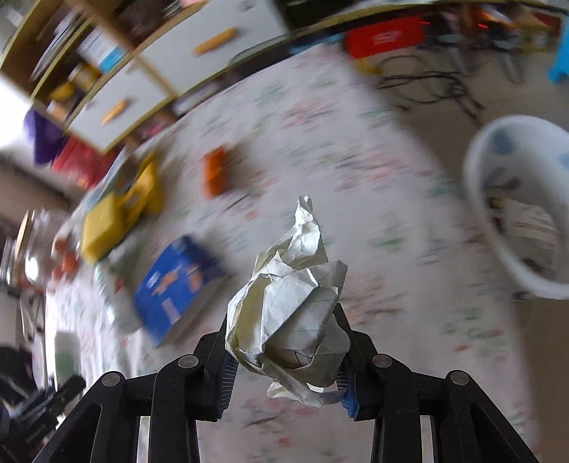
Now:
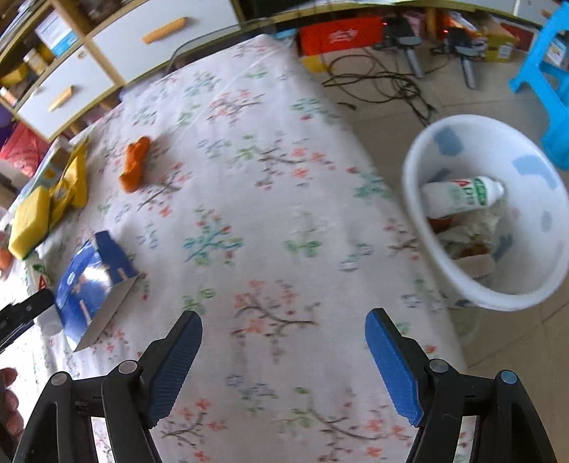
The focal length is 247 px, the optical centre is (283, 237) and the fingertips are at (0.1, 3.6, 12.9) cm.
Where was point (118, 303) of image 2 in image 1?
[205, 300]
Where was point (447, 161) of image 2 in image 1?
[502, 160]
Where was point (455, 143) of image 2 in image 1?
[509, 143]
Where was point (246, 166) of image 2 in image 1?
[327, 172]
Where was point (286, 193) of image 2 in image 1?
[369, 195]
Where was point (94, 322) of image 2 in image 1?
[179, 320]
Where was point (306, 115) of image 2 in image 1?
[379, 122]
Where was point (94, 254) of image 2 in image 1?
[181, 256]
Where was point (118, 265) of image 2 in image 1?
[206, 266]
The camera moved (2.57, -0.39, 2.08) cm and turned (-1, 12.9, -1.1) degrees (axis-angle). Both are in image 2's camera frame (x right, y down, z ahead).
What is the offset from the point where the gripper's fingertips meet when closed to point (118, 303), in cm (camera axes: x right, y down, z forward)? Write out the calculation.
Match in image 1: (205, 300)
Lens distortion: too large to triangulate
Estimated depth ≈ 18.3 cm
Right of the camera ≈ -15.0 cm
Down from the camera ≈ 5.9 cm
Offset = (right, down, depth) - fingertips = (-15.0, 5.9, 18.3) - (0.1, 3.6, 12.9) = (-15.1, 2.3, 5.4) cm
Between the fingers? no
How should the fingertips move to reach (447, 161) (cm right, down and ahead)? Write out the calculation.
Match in image 1: (502, 160)
Lens distortion: too large to triangulate
Estimated depth ≈ 22.5 cm
Right of the camera ≈ 18.6 cm
Down from the camera ≈ -8.7 cm
Offset = (right, down, depth) - fingertips = (18.6, -8.7, 22.5) - (0.1, 3.6, 12.9) = (18.5, -12.3, 9.6) cm
Between the fingers? no
